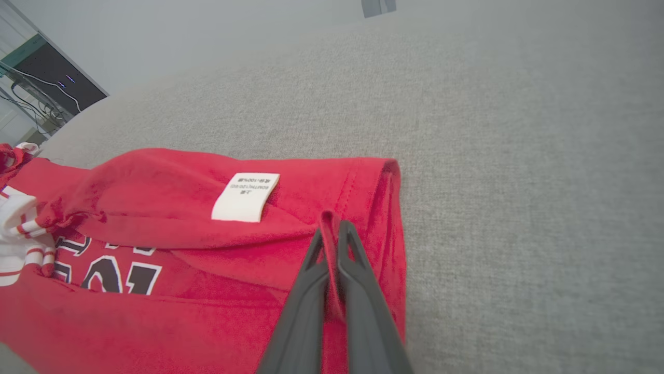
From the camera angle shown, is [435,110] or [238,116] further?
[238,116]

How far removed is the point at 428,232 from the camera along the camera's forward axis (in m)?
0.115

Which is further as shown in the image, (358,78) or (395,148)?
(358,78)

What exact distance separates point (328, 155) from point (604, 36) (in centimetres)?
19.1

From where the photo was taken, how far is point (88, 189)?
0.176 metres

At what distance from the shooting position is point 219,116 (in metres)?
0.234

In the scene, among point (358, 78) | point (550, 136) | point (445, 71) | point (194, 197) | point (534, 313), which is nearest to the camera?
point (534, 313)

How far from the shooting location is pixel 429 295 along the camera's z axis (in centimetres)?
10.3

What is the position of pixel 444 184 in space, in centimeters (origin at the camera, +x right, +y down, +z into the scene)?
(5.5, -1.2, 12.5)

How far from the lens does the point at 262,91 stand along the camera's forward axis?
0.776 feet

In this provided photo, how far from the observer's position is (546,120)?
12.8 cm

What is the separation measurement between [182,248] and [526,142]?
0.610 ft

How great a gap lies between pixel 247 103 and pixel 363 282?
21.4 cm

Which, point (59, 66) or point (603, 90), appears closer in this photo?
point (603, 90)

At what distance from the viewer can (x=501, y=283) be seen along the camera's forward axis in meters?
0.097

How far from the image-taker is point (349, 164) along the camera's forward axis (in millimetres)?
127

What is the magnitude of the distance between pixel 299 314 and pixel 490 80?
175 millimetres

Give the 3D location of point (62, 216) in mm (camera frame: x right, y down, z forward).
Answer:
(-209, 6, 193)

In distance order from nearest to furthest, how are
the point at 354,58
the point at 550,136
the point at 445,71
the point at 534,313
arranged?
the point at 534,313
the point at 550,136
the point at 445,71
the point at 354,58

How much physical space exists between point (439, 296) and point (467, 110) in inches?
4.24

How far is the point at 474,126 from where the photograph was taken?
13.9 cm

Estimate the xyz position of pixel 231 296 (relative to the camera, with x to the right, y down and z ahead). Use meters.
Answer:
(-0.049, 0.043, 0.126)
